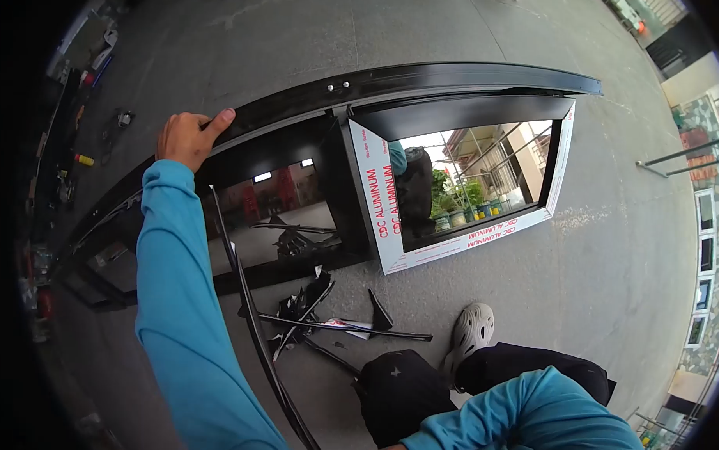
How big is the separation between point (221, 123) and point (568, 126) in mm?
710

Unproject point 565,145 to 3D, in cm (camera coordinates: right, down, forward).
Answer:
(51.7, -20.6, 41.9)

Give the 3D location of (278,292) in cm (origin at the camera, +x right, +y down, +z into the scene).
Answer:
(-21.1, 17.2, 58.1)

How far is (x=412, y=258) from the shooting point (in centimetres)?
56.0

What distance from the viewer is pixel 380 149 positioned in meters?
0.39

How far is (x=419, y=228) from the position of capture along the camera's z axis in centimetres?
86.3

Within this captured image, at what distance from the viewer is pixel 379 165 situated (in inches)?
15.99

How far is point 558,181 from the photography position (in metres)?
0.48

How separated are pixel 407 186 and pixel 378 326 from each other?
1.229 feet

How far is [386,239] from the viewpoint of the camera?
512 millimetres

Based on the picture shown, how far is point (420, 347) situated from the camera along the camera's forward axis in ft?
1.96

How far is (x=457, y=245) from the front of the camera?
56.2 centimetres

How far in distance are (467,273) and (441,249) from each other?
0.14 meters

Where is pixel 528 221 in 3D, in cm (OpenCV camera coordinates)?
(47.5, -0.9, 55.7)

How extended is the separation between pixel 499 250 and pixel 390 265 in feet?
1.11

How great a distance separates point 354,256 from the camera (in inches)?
23.94

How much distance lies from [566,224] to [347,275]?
755 millimetres
